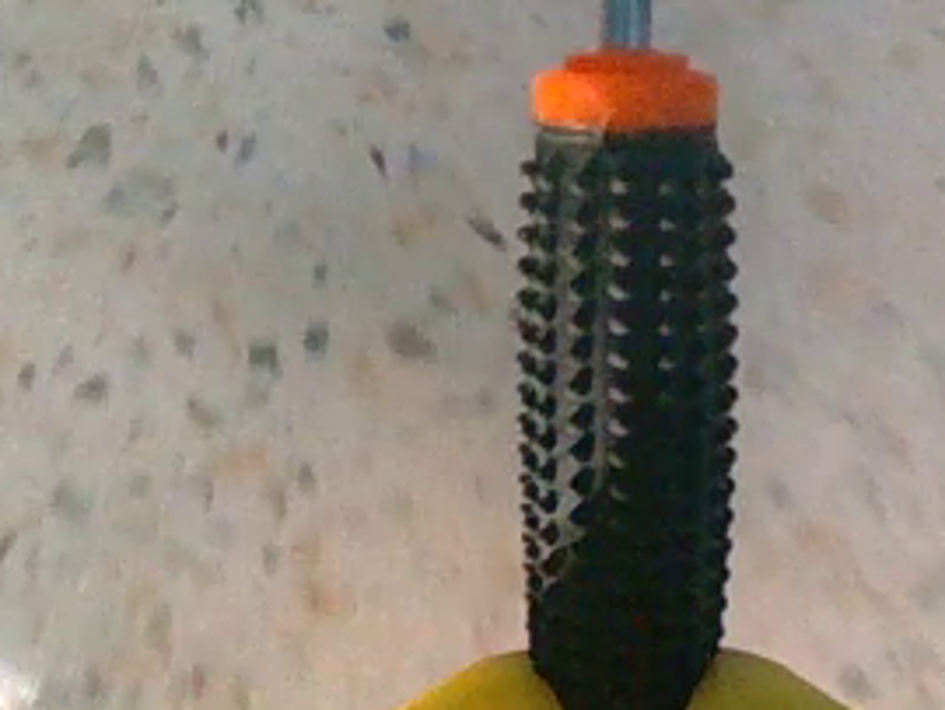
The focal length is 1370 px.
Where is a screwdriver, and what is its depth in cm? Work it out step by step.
Position in the image: (628, 358)
Endpoints: (533, 110), (715, 110)
Span in pixels = 715 - 533 = 182 px
Actual span ~ 1.2 cm
Depth = focal length * actual span / span in pixels = 1370 * 1.2 / 182 = 9.0 cm
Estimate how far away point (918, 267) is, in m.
0.119
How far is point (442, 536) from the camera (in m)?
0.121
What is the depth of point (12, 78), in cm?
10.9
